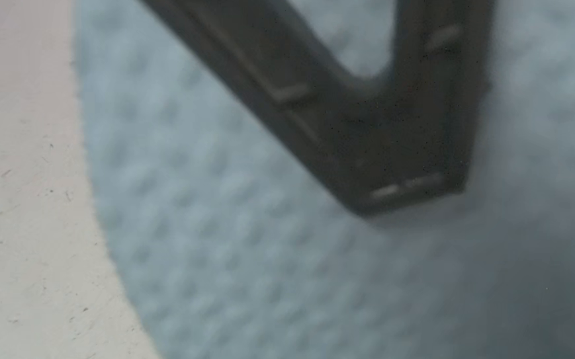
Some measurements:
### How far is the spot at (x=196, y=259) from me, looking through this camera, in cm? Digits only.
6.2

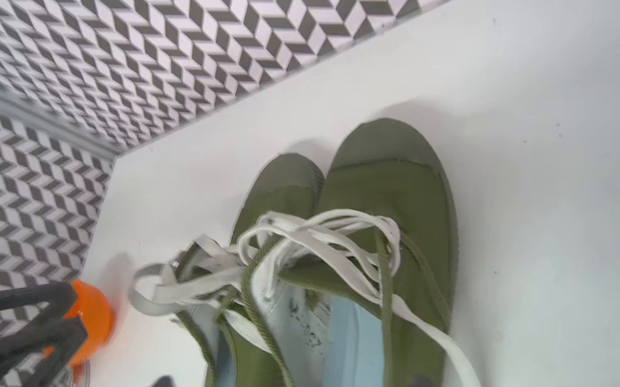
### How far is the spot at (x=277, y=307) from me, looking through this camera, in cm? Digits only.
20.7

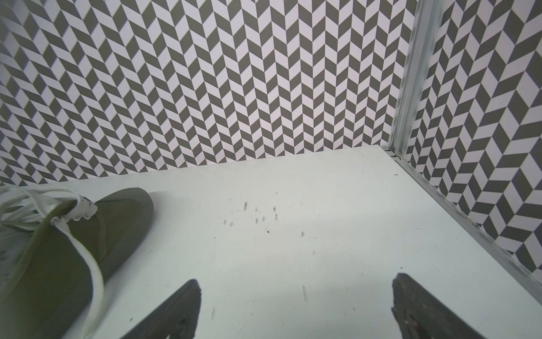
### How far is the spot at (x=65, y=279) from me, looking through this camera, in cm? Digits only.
19.8

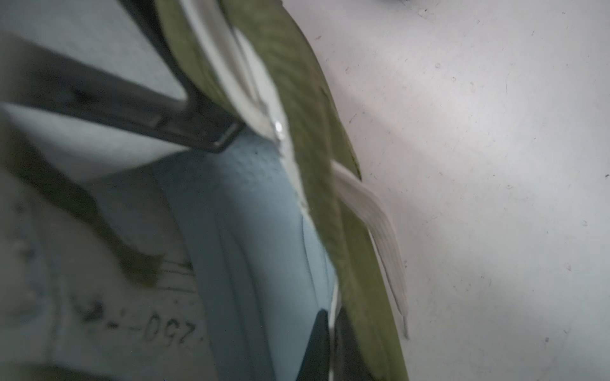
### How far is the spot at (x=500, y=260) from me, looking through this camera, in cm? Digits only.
13.3

